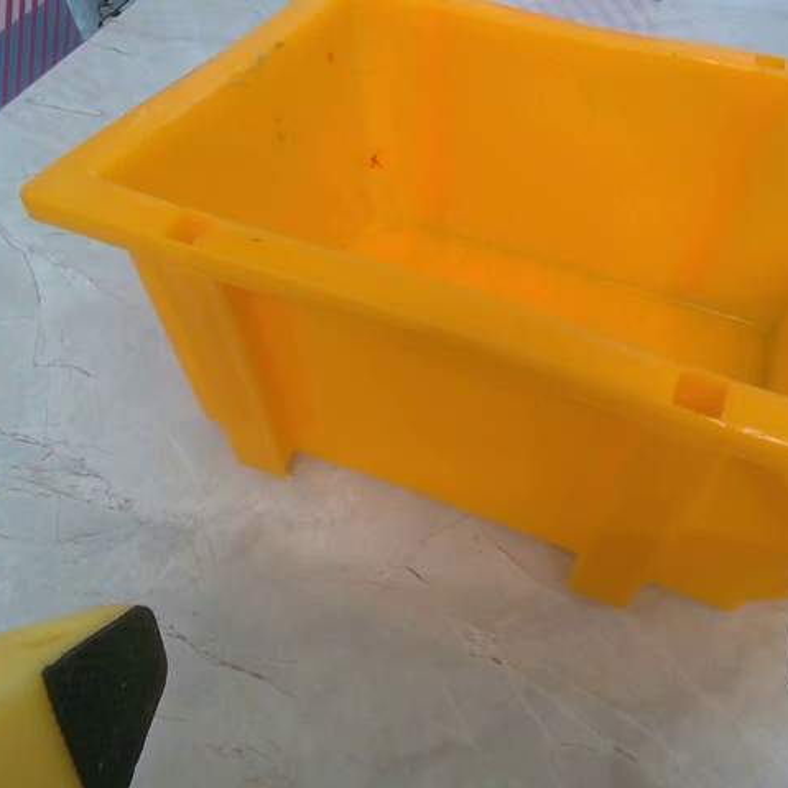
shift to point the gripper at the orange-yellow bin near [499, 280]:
9 millimetres to the right, then 12 millimetres up.
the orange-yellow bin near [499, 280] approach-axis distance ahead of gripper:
144 millimetres.
